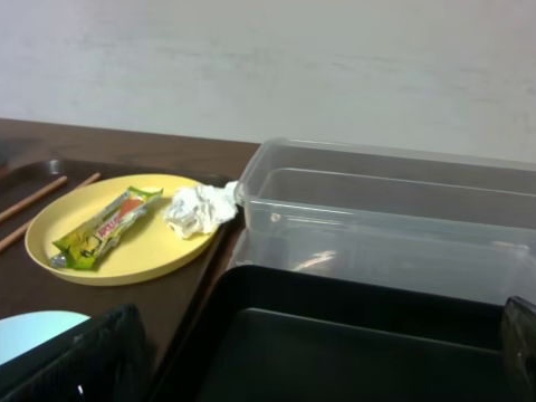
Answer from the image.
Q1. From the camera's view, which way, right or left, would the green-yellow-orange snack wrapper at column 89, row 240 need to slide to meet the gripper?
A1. right

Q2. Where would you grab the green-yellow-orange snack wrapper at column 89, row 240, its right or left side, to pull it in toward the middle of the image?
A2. right

